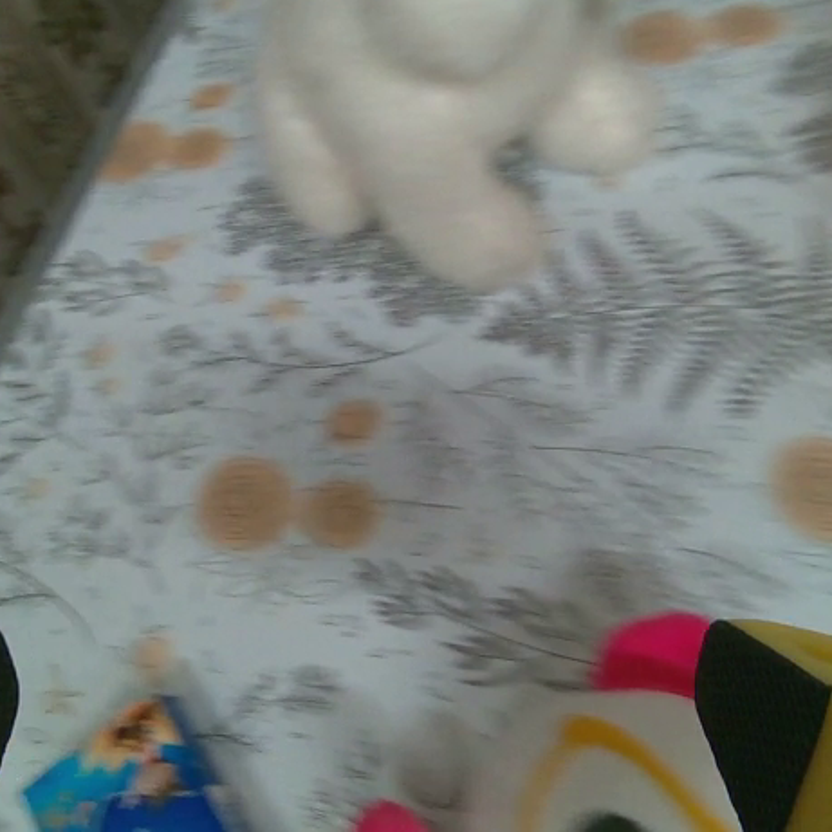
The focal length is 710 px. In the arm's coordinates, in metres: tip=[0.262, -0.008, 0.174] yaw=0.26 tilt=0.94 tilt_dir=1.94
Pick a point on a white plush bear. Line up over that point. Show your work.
White plush bear: at (399, 73)
Going straight down, the gripper lands at: (430, 720)
Gap right in the picture ≈ 0.010 m (measured parallel to the ground, though from here the point appears left of the landing spot)
Gap up in the picture ≈ 0.186 m
Picture right, in the arm's axes = (cos(yaw), sin(yaw)) = (cos(0.26), sin(0.26)) = (0.966, 0.257)
Picture up, in the arm's axes = (-sin(yaw), cos(yaw)) = (-0.257, 0.966)
Move = gap right × picture right + gap up × picture up = 0.010 × (0.966, 0.257) + 0.186 × (-0.257, 0.966) = (-0.038, 0.182) m
Goal = tip + move = (0.262, -0.008) + (-0.038, 0.182) = (0.224, 0.174) m
Length of the move = √((-0.038)² + 0.182²) = 0.186 m
Lined up before moving (within 0.02 m)? 0.186 ≥ 0.02, so no
